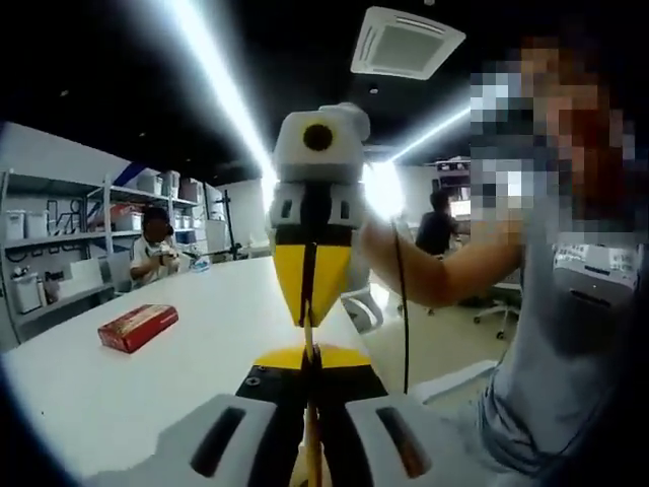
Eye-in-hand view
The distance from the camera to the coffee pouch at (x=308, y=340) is 111 millimeters.
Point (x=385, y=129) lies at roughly 3497 millimeters from the camera.
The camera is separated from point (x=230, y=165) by 4462 millimeters.
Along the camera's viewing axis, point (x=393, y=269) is 295 millimeters out.
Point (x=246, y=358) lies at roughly 353 millimeters from the camera.
